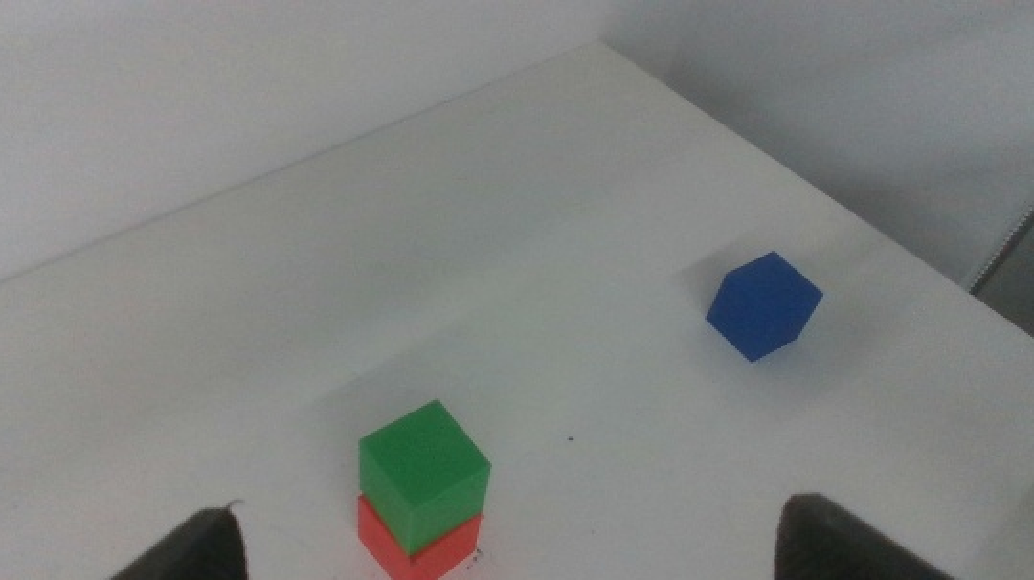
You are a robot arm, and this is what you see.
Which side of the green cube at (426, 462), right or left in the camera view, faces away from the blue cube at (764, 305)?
left
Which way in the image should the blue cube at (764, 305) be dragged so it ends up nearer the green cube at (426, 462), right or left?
left
